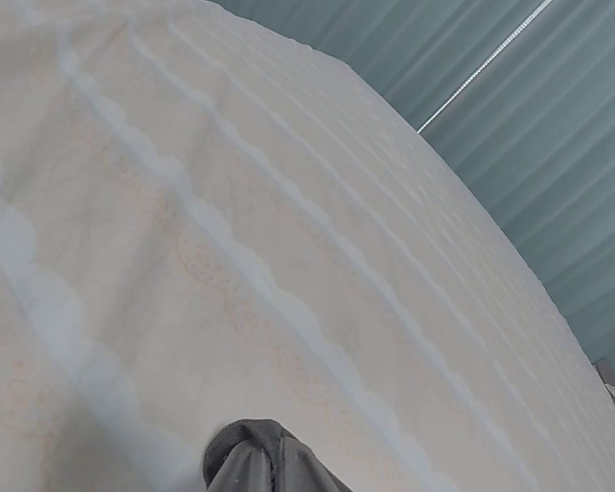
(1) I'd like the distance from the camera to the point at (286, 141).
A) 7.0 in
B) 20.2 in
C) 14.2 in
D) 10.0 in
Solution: D
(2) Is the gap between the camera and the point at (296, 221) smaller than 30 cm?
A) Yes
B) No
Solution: A
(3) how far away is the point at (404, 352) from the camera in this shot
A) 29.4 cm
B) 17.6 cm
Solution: B
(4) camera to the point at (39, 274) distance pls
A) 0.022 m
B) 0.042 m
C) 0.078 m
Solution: C
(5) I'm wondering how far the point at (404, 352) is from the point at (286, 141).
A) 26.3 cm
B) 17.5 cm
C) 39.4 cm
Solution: B
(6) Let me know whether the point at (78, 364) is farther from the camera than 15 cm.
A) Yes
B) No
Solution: B
